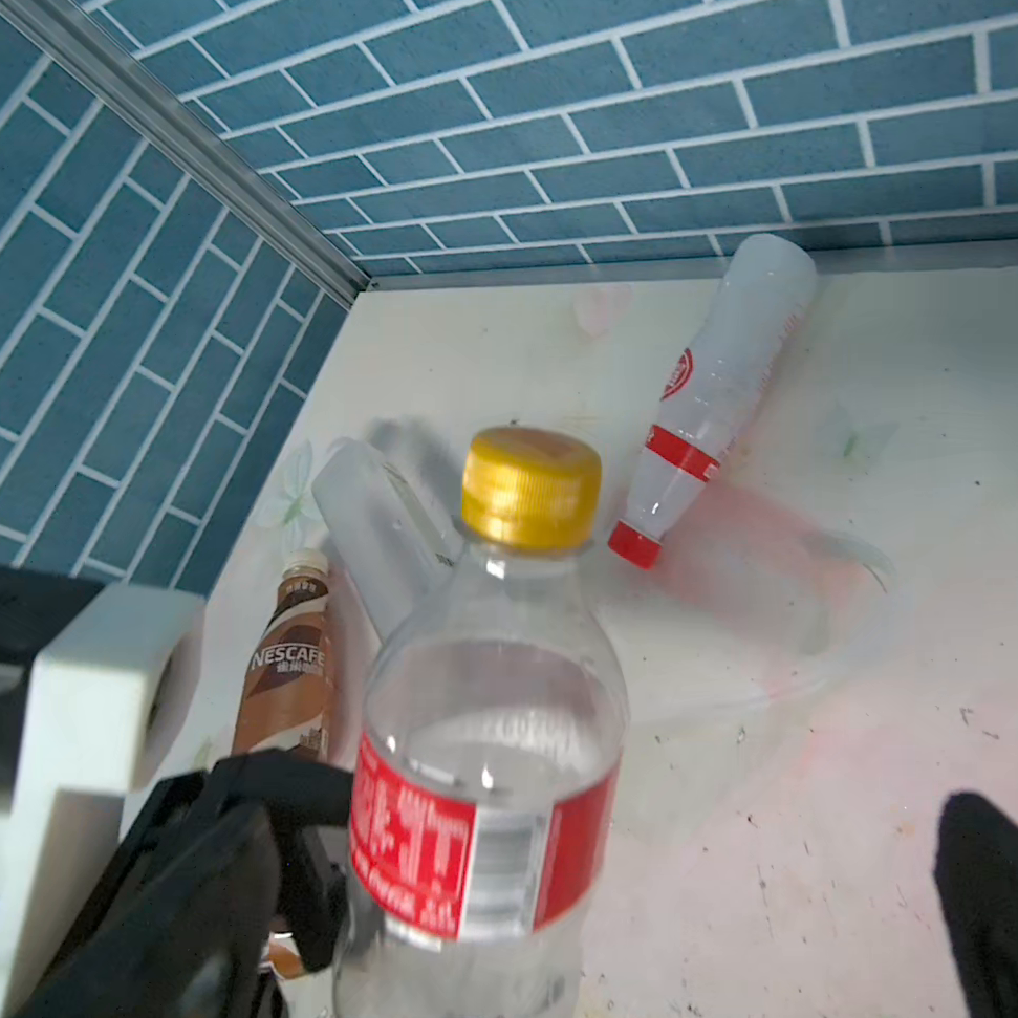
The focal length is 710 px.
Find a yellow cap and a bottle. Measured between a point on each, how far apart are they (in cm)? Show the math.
Yellow cap: at (555, 460), depth ≈ 15.9 cm
Bottle: at (506, 844), depth ≈ 14.7 cm
Difference across the image ≈ 7.4 cm
Depth difference = 15.9 - 14.7 = 1.2 cm
Total distance = √(difference across the image² + depth difference²) = √(7.4² + 1.2²) = 7.5 cm
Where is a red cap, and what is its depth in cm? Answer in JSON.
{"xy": [625, 539], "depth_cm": 43.1}
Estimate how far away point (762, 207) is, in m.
0.498
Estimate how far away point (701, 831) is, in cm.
36.6
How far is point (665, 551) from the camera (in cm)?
44.7
